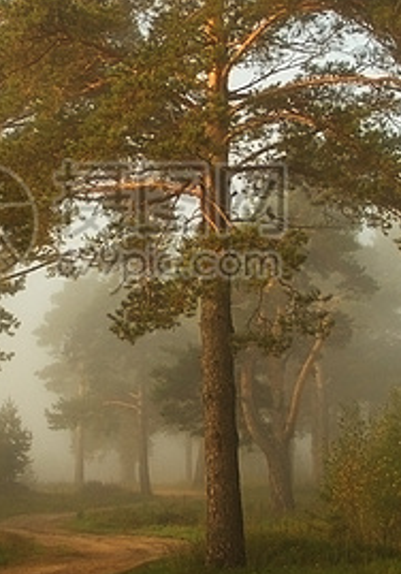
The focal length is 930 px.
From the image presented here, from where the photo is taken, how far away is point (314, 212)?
1731 inches

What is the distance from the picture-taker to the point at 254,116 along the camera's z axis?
17.7 meters

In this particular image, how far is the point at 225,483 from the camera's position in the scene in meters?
17.9

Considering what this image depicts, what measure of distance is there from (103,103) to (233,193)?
3331 mm

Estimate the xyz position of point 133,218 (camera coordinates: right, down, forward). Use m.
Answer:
(-1.30, -1.33, 18.01)

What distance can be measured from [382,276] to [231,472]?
64982mm

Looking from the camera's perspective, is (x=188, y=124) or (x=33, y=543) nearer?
(x=188, y=124)

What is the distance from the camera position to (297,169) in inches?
692

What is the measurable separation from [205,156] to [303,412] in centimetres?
6021

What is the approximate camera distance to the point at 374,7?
16005 mm

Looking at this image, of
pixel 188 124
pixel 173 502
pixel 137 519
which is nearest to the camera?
pixel 188 124

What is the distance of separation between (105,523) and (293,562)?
17880mm

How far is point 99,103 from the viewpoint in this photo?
16339 mm

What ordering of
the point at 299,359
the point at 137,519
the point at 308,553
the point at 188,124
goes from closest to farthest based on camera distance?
the point at 188,124
the point at 308,553
the point at 137,519
the point at 299,359

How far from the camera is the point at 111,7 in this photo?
1695 cm

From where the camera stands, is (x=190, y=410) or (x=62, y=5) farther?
(x=190, y=410)

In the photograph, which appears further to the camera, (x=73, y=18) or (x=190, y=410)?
(x=190, y=410)

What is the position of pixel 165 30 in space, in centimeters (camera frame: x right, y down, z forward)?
(-62, -455, 1636)

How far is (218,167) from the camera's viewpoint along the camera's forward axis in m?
16.8

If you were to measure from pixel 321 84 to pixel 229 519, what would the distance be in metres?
8.32

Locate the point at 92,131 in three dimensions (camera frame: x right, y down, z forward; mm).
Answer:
(-1874, -2718, 16054)

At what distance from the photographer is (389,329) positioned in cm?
8012

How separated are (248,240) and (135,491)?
46188mm
